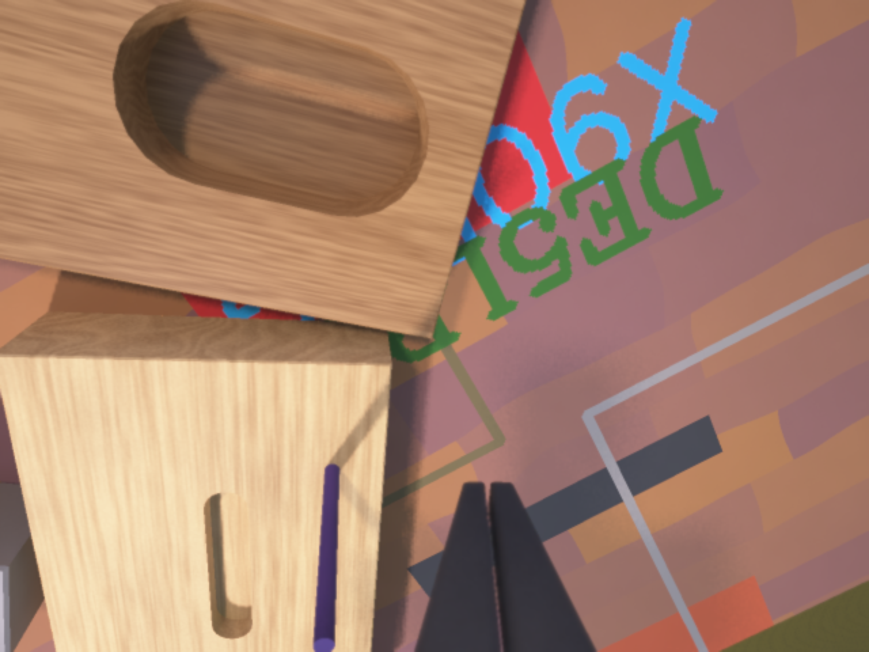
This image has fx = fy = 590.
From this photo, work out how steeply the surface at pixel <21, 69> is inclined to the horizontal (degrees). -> 0
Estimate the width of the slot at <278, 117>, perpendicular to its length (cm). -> 4
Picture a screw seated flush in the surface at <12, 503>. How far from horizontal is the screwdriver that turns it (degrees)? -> 0
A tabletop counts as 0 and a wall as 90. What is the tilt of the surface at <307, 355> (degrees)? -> 89
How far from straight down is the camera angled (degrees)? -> 24
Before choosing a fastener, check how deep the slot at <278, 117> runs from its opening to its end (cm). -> 2
